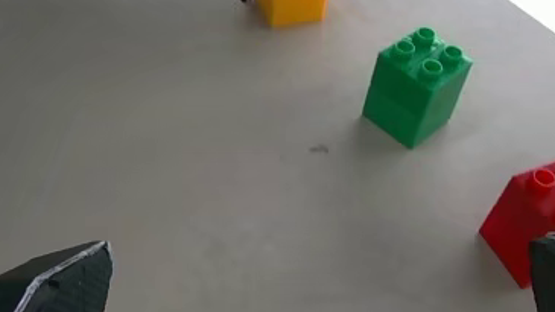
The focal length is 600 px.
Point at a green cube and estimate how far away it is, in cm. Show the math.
Position in the image: (420, 73)
Edge pixels: (385, 130), (443, 42)
Size in pixels = sqrt((443 - 385)**2 + (130 - 42)**2) = 105 px
Physical size ~ 4.5 cm
Distance = focal length * physical size / size in pixels = 600 * 4.5 / 105 = 25.7 cm
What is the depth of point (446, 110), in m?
0.270
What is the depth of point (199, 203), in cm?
24.1
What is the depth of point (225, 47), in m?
0.303
